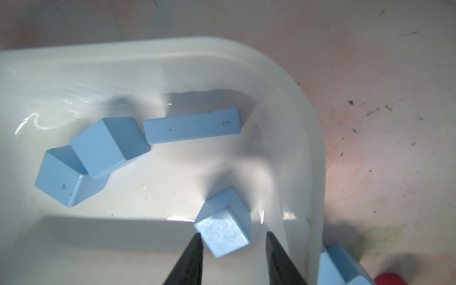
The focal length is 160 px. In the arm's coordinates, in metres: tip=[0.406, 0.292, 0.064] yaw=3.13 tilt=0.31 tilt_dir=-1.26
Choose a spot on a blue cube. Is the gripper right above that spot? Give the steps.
Blue cube: at (223, 227)
Spot straight below the gripper: (233, 223)
Offset right in the image ≈ -0.007 m
Offset up in the image ≈ -0.003 m
Image right, in the arm's axes = (cos(yaw), sin(yaw)) = (cos(3.13), sin(3.13)) = (-1.000, 0.012)
Image up, in the arm's axes = (-sin(yaw), cos(yaw)) = (-0.012, -1.000)
Move = offset right × image right + offset up × image up = -0.007 × (-1.000, 0.012) + (-0.003) × (-0.012, -1.000) = (0.007, 0.003) m
Goal = tip + move = (0.406, 0.292) + (0.007, 0.003) = (0.413, 0.295) m
Length of the move = √(0.007² + 0.003²) = 0.008 m
Lined up (within 0.02 m)? 0.008 < 0.02, so yes
